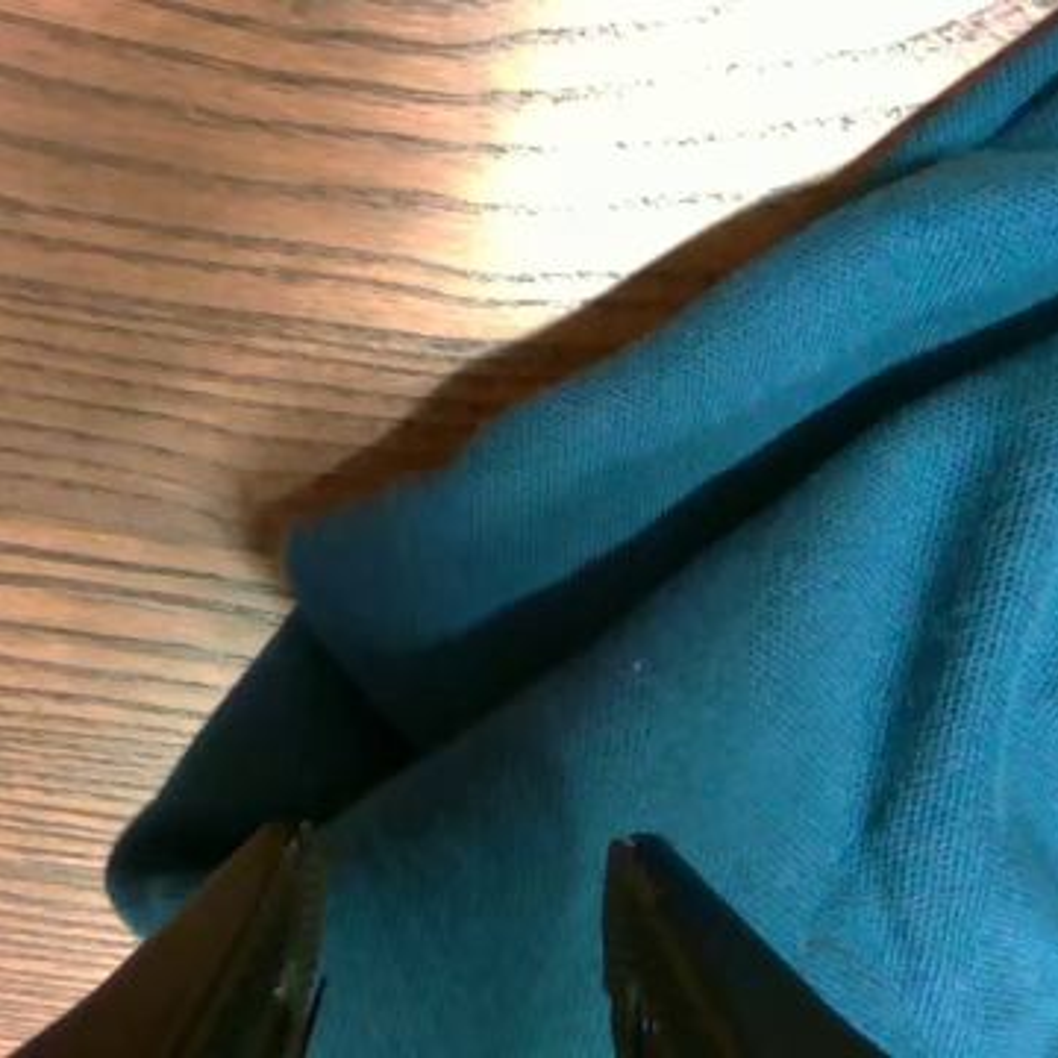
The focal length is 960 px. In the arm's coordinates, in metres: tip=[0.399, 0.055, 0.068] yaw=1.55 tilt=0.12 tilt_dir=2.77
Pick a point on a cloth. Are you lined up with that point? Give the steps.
Cloth: at (894, 601)
Going straight down, the gripper lands at: (450, 618)
Error right in the picture ≈ 0.067 m
Error up in the picture ≈ 0.007 m
Picture right, in the arm's axes = (cos(yaw), sin(yaw)) = (cos(1.55), sin(1.55)) = (0.021, 1.000)
Picture up, in the arm's axes = (-sin(yaw), cos(yaw)) = (-1.000, 0.021)
Move = error right × picture right + error up × picture up = 0.067 × (0.021, 1.000) + 0.007 × (-1.000, 0.021) = (-0.006, 0.067) m
Goal = tip + move = (0.399, 0.055) + (-0.006, 0.067) = (0.393, 0.122) m
Distance to move = √((-0.006)² + 0.067²) = 0.067 m
Lined up (within 0.02 m)? 0.067 ≥ 0.02, so no
